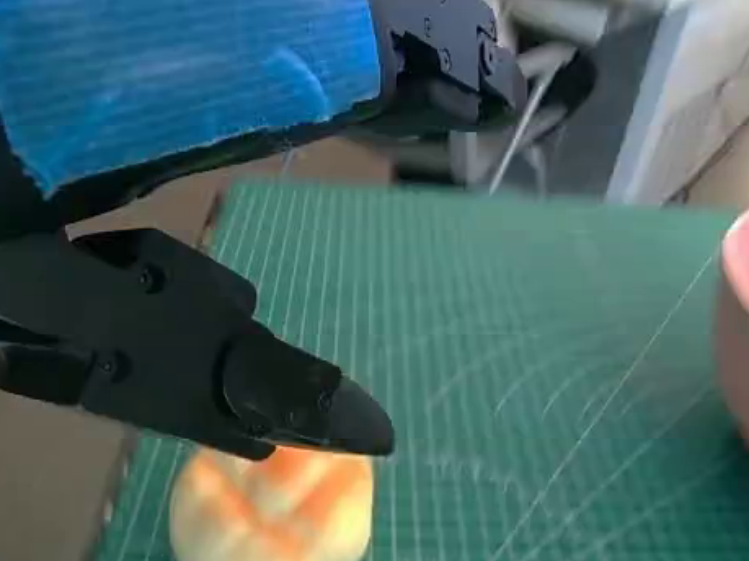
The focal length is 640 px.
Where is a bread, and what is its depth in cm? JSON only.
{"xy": [270, 534], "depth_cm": 20.0}
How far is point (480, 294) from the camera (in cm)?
40.4
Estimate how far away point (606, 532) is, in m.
0.275
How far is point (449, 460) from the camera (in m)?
0.297
